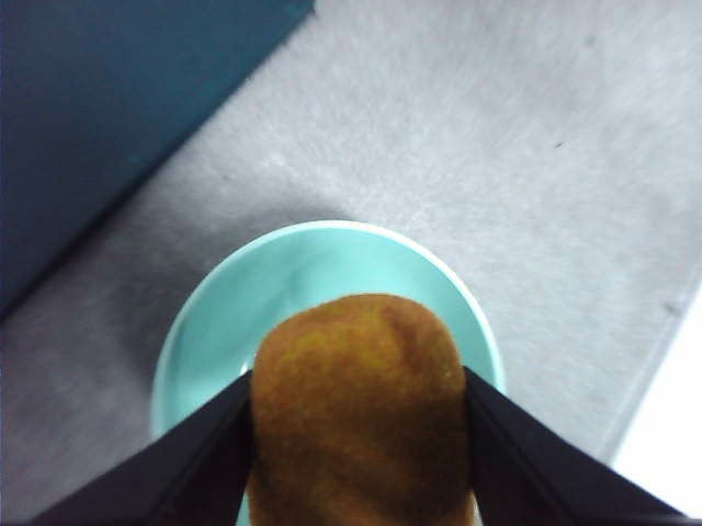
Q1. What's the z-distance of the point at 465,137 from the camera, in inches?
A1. Approximately 10.5 inches.

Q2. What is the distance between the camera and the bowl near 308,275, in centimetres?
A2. Approximately 21.3 centimetres.

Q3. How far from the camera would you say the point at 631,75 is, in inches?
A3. Approximately 11.8 inches.

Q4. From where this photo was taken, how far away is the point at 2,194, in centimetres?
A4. Approximately 21.0 centimetres.

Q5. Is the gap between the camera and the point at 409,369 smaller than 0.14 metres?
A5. Yes.

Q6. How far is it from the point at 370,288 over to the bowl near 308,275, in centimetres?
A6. Approximately 2.7 centimetres.

